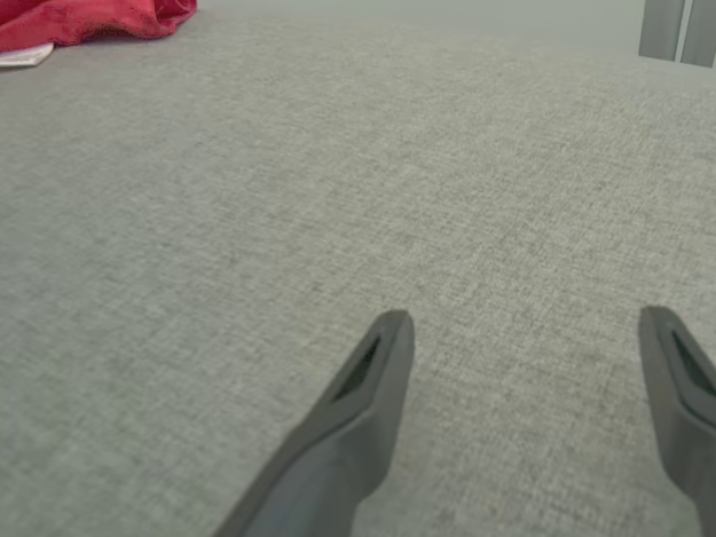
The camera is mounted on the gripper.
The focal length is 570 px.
How far is point (93, 197) from me, looking through this camera?
Options: 126 millimeters | 193 millimeters
193 millimeters
Which lies at the greater depth: point (251, 534) or point (378, 514)?
Options: point (251, 534) | point (378, 514)
point (378, 514)
please estimate depth for point (132, 472)
Options: 33 millimeters | 113 millimeters | 61 millimeters | 210 millimeters
113 millimeters
